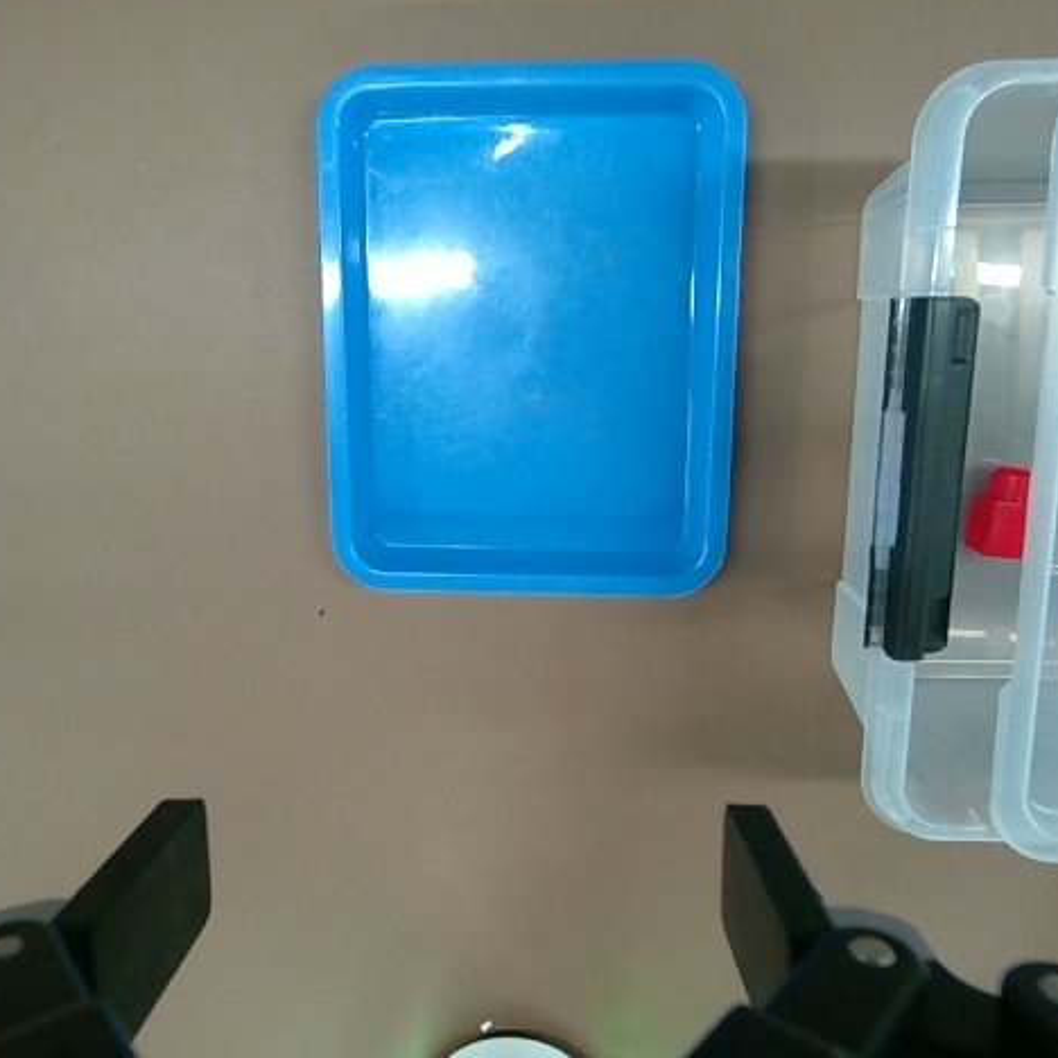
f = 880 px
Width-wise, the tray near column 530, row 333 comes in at 26.7 centimetres.
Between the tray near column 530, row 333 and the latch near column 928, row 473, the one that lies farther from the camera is the tray.
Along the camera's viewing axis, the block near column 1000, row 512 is 55.6 centimetres out.
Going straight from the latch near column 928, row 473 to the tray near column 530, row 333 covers 27.3 centimetres.
